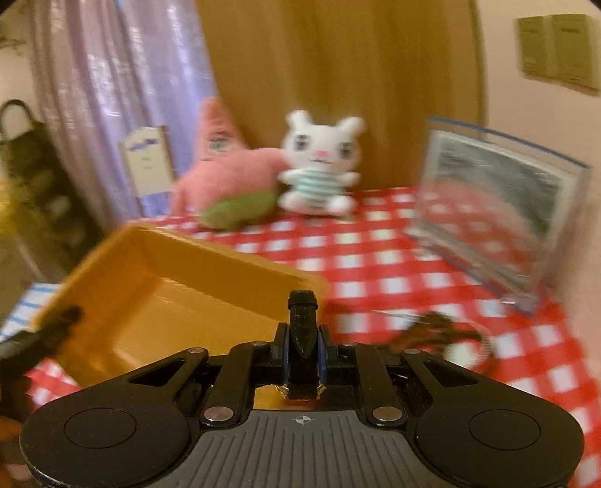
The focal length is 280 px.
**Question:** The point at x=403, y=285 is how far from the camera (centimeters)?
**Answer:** about 32.5 centimeters

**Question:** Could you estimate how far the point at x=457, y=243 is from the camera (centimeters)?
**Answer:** about 31.3 centimeters

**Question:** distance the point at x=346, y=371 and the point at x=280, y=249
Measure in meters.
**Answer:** about 0.360 meters

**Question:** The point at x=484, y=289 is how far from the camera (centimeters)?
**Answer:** about 28.8 centimeters

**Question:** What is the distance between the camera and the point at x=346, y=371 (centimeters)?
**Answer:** about 8.2 centimeters

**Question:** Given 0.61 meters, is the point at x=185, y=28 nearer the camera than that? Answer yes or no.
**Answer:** no

